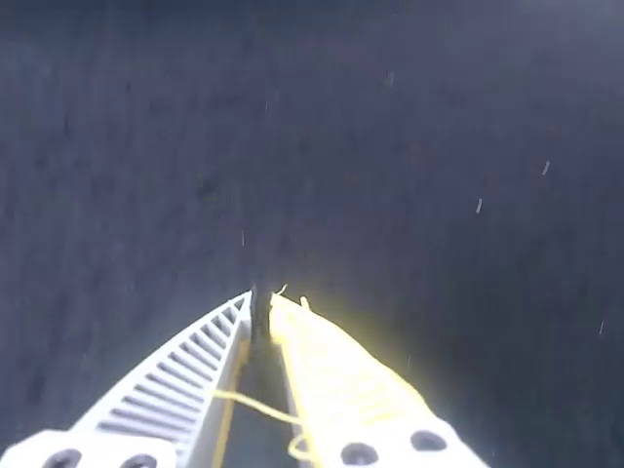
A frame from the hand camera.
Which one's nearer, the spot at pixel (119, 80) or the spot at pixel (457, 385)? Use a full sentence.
Of the spot at pixel (457, 385) and the spot at pixel (119, 80), the one nearer the lens is the spot at pixel (457, 385).
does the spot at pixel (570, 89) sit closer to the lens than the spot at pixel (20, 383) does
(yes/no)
No.
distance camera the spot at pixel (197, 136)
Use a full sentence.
In this image, the depth of the spot at pixel (197, 136) is roughly 8.6 in.
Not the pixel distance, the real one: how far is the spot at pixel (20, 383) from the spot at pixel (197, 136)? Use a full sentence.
Measured point to point, the spot at pixel (20, 383) and the spot at pixel (197, 136) are 5.0 in apart.
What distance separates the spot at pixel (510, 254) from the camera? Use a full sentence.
Seen from the camera, the spot at pixel (510, 254) lies at a depth of 7.8 in.
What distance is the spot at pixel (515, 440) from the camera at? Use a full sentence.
Measured from the camera, the spot at pixel (515, 440) is 6.3 in away.
